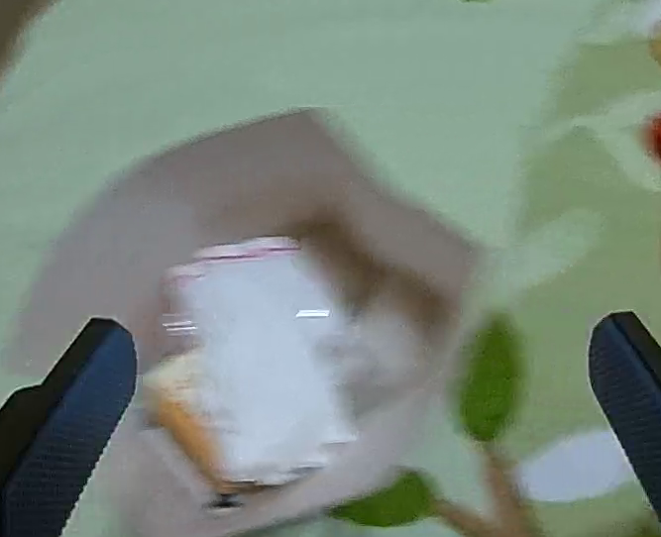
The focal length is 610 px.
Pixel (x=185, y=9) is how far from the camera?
Approximately 487 mm.
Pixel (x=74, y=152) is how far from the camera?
Approximately 441 mm.
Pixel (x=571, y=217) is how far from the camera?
Approximately 423 mm.
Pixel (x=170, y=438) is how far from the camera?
Approximately 365 mm.
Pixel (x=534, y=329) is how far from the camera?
Approximately 400 mm.
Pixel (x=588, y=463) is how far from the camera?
Approximately 368 mm.
